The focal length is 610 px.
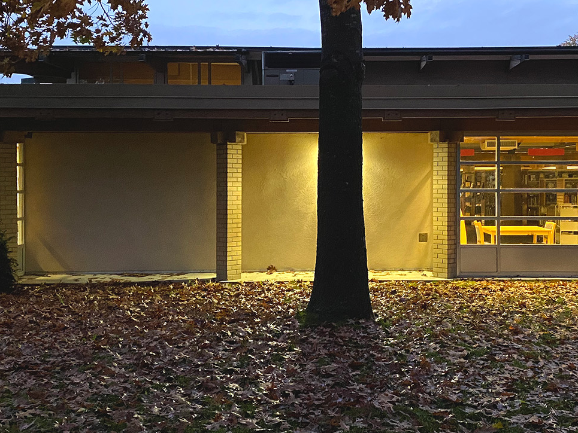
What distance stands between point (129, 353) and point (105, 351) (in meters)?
0.32

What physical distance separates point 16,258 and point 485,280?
990 centimetres

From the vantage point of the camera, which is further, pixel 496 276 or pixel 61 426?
pixel 496 276

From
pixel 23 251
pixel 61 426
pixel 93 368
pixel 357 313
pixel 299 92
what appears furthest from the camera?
pixel 23 251

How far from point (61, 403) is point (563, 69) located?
1973cm

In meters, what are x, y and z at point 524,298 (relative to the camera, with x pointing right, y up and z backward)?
(4.14, -1.44, -10.35)

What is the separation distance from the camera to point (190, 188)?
13809mm

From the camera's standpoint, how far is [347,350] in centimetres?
709

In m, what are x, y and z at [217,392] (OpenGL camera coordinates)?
(-0.67, -1.68, -6.00)

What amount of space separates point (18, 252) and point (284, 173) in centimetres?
597

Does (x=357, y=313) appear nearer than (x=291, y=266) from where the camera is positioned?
Yes

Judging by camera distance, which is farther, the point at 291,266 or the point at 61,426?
the point at 291,266

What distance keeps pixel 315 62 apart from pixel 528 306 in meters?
13.4

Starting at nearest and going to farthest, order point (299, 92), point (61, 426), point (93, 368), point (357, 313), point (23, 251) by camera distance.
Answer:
point (61, 426) → point (93, 368) → point (357, 313) → point (299, 92) → point (23, 251)

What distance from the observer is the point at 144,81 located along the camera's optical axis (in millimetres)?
20704

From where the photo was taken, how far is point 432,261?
13290 mm

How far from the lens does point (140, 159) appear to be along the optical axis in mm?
13816

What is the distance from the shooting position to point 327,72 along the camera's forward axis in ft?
26.7

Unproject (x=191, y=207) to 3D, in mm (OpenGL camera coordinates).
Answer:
(-2133, 211, -13828)

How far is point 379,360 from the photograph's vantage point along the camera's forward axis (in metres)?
6.72

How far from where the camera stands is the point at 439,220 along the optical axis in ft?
41.5

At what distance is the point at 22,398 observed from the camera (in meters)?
5.96

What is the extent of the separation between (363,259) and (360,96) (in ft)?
7.33
